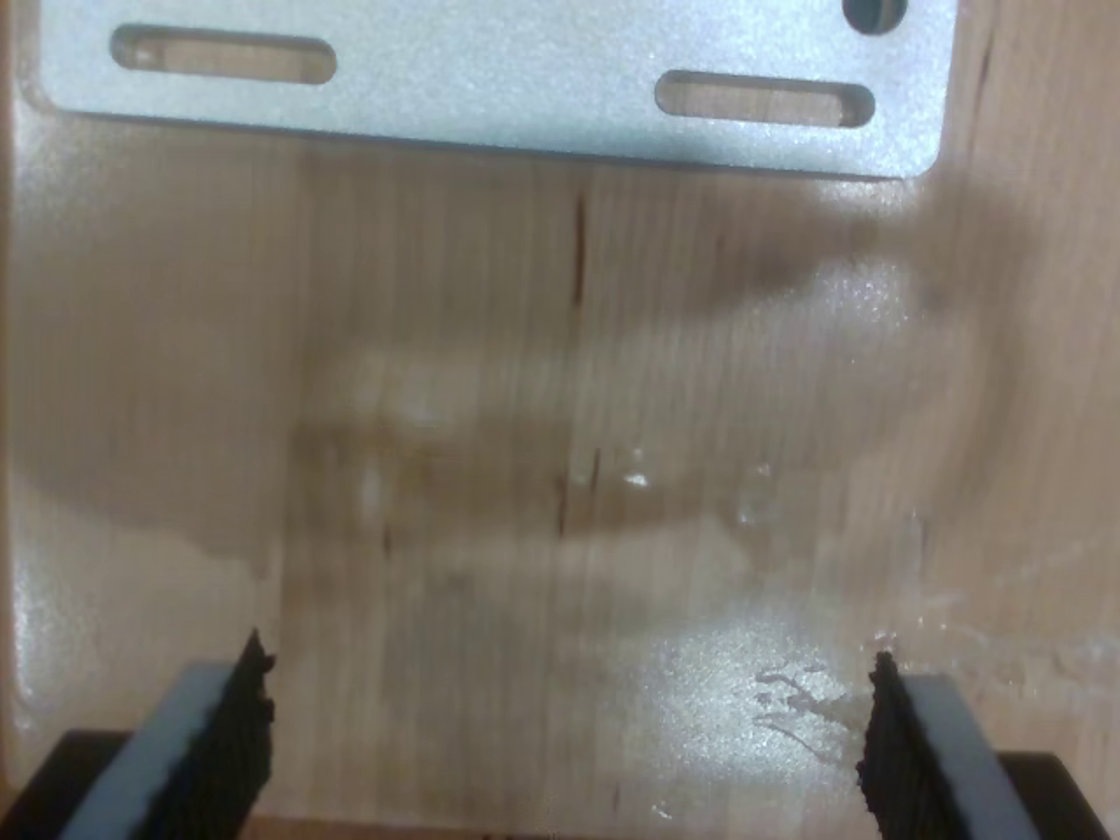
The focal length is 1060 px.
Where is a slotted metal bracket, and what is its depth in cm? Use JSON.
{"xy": [490, 79], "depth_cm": 15.3}
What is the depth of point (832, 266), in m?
0.165
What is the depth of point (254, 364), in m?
0.164
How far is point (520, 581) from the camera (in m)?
0.174
